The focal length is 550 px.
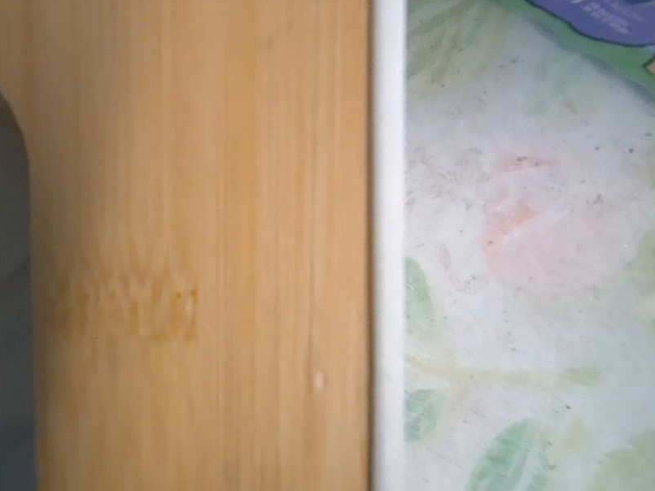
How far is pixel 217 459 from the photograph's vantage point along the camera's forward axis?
5.9 centimetres

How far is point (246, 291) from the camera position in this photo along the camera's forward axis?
0.201 feet

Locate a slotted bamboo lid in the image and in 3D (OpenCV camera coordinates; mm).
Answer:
(192, 92), at (-16, -16, 62)

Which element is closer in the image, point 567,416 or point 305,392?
point 305,392

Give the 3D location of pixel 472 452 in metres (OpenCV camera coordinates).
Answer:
(0.041, 0.059, 0.177)

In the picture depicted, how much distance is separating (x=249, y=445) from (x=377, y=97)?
0.129 feet

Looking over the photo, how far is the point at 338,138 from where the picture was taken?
64 mm

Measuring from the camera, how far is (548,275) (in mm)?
176

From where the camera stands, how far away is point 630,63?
0.163 metres

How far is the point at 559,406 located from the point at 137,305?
152mm

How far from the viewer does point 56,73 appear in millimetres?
61

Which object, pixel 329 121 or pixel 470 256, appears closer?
pixel 329 121

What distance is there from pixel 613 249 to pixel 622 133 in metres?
0.030

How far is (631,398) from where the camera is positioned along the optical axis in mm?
179

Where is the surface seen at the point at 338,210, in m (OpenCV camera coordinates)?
(0.001, -0.004, 0.064)

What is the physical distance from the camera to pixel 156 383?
0.193 feet

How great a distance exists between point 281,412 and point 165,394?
0.013 meters
